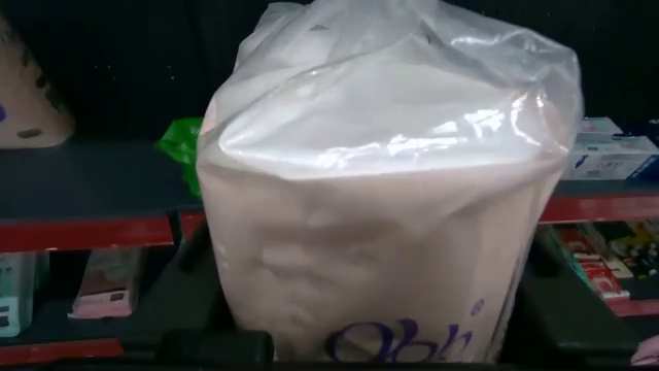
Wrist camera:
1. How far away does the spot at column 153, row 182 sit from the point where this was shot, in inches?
17.4 inches
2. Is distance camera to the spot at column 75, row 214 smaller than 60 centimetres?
yes
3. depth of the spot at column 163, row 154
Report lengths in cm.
47.9 centimetres
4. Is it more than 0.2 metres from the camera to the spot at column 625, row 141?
yes
